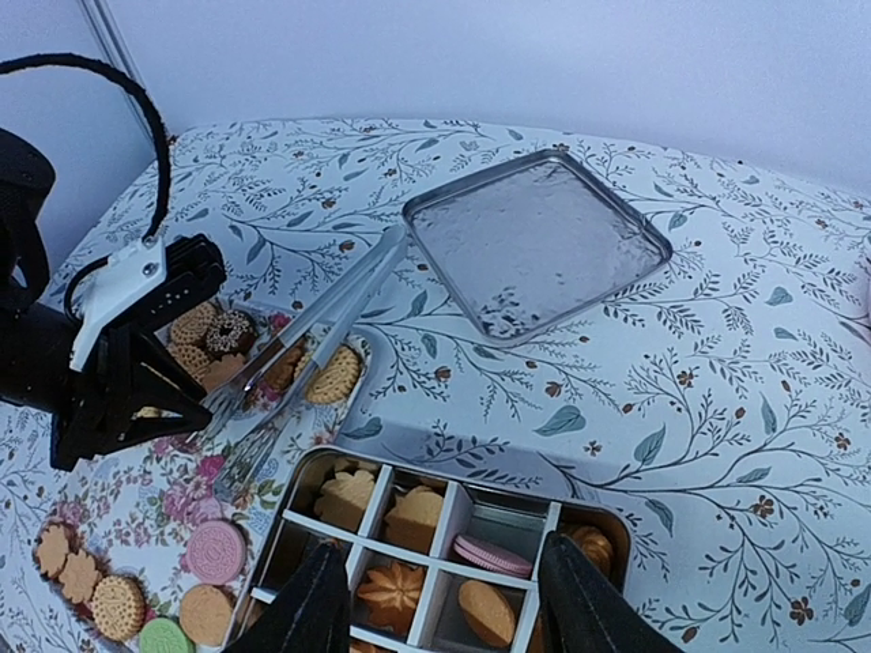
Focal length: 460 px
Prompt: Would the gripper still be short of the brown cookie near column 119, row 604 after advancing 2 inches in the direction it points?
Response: Yes

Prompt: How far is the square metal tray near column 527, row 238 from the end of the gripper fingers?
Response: 12.9 inches

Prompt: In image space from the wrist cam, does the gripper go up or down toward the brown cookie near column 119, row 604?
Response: Down

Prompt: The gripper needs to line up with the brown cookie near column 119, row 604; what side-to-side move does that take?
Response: Left by 8.7 inches

